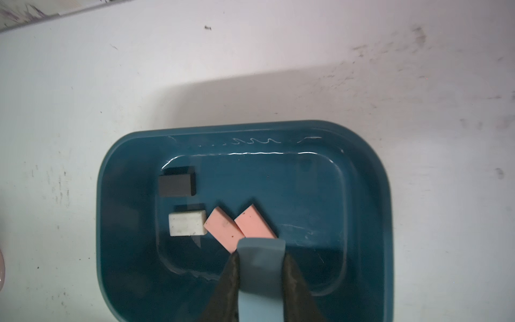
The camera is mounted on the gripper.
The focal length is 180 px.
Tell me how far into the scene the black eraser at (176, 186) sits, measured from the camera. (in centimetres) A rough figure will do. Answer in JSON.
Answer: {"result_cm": 21}
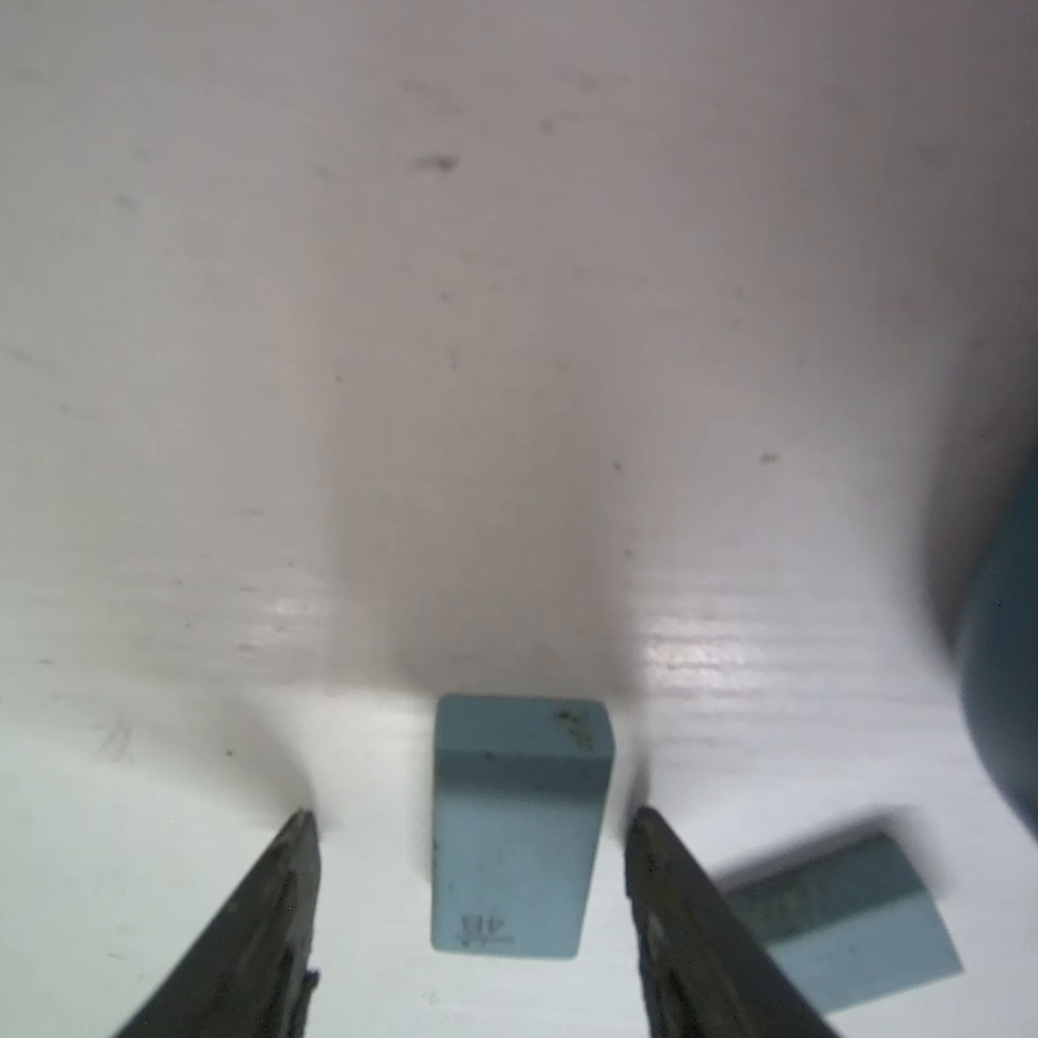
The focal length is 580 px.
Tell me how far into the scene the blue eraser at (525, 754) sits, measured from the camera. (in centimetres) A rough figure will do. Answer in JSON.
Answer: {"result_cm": 8}
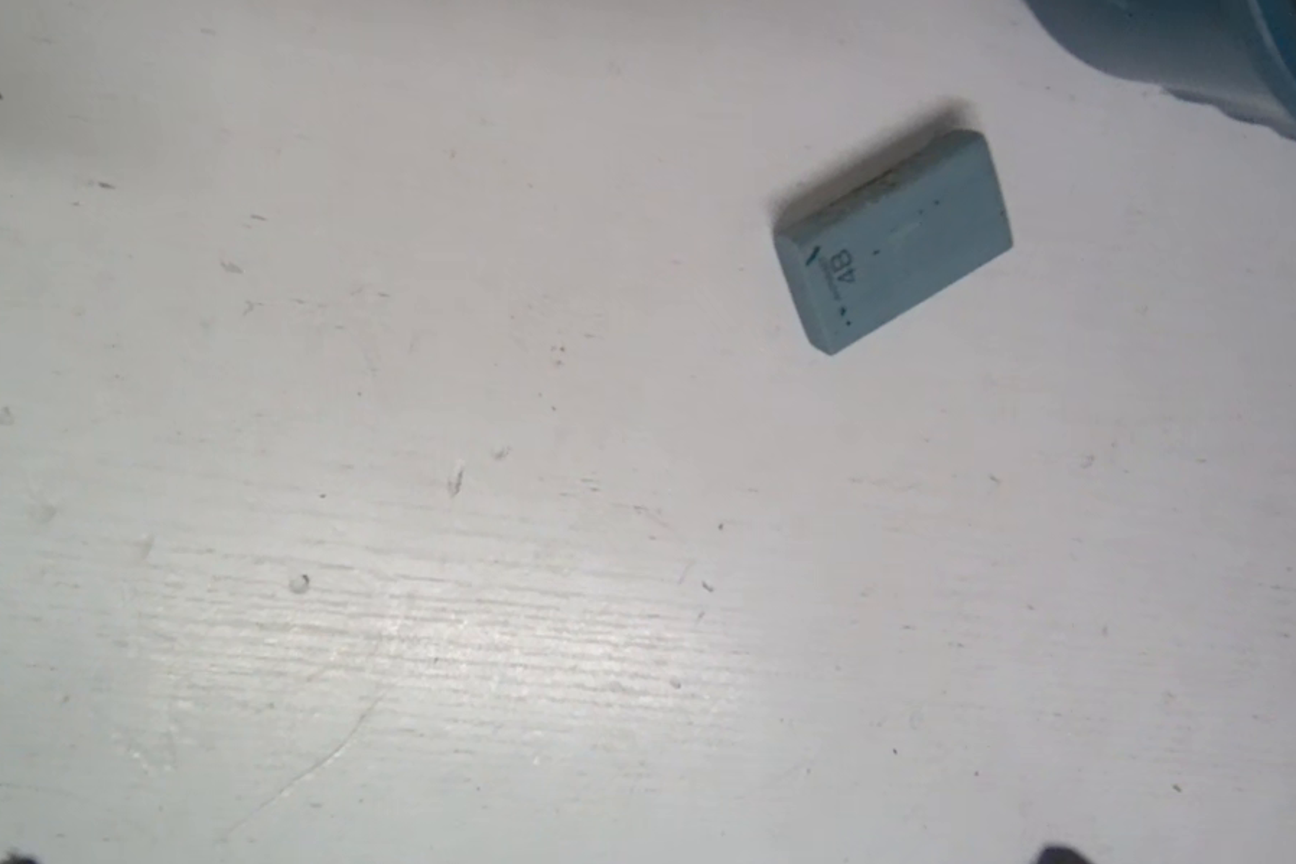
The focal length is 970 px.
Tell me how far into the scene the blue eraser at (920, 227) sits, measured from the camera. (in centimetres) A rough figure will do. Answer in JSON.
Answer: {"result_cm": 19}
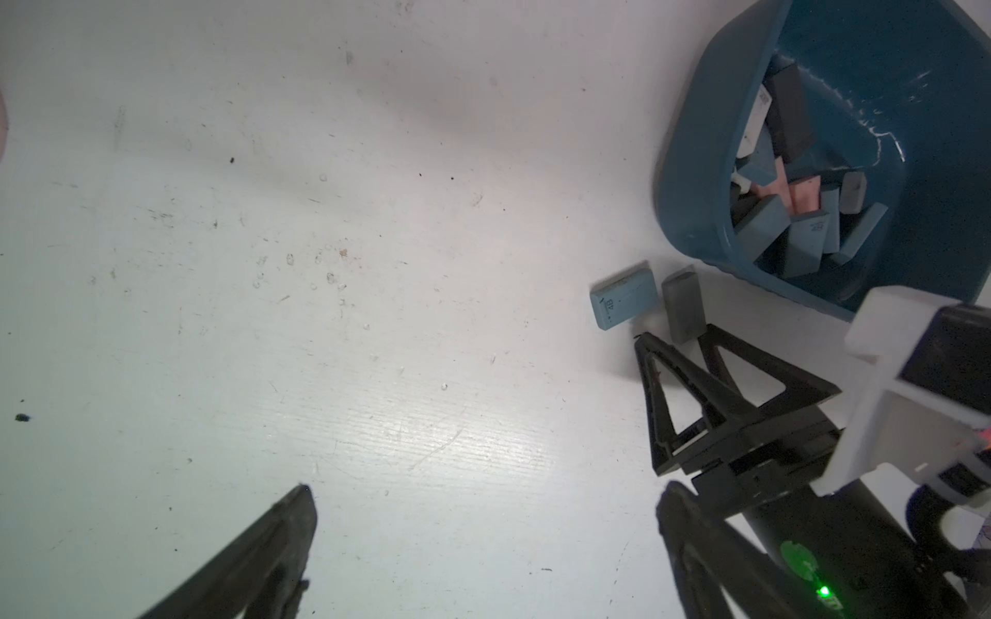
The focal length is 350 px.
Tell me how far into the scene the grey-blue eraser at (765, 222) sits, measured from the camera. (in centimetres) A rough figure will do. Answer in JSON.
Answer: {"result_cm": 24}
